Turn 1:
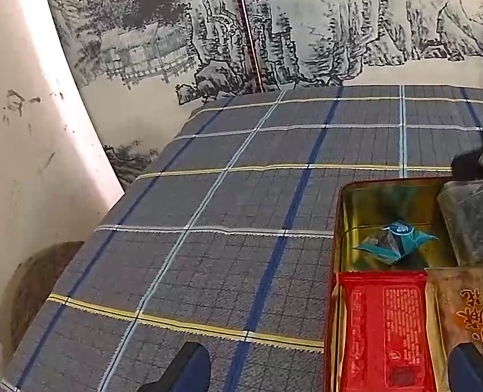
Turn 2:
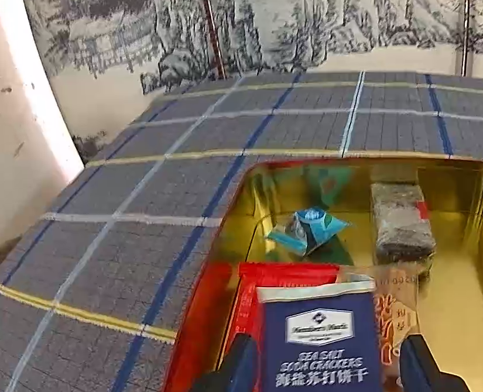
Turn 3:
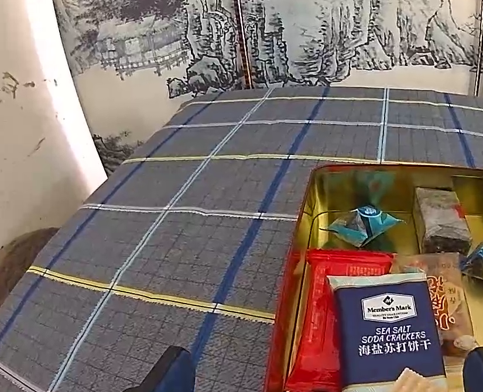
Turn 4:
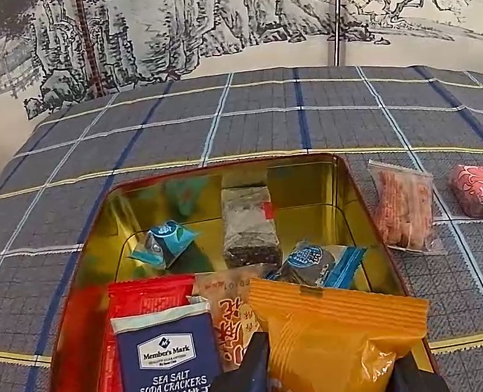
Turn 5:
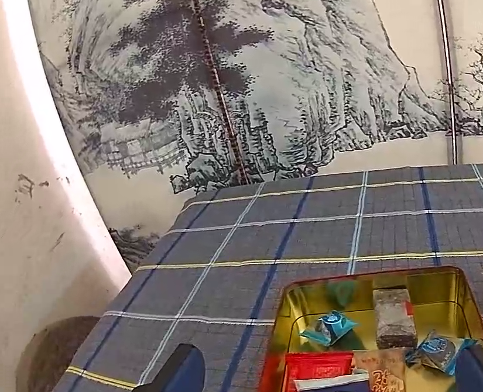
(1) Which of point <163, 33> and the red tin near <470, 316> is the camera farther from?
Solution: point <163, 33>
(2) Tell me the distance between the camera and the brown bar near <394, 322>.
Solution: roughly 28.1 centimetres
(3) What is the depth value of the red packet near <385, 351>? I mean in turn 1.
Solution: roughly 18.1 centimetres
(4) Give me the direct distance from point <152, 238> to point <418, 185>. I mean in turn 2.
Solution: roughly 21.7 centimetres
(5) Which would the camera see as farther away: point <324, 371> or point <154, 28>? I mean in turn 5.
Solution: point <154, 28>
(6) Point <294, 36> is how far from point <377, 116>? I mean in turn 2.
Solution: roughly 35.2 centimetres
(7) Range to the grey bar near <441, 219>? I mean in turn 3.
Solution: roughly 23.7 centimetres
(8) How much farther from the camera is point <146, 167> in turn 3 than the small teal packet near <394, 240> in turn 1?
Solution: 23.8 centimetres
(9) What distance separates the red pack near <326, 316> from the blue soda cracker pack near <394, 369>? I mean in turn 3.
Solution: roughly 5.7 centimetres
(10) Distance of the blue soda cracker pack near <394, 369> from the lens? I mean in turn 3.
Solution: roughly 15.2 centimetres
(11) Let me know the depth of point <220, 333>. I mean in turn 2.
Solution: roughly 18.6 centimetres
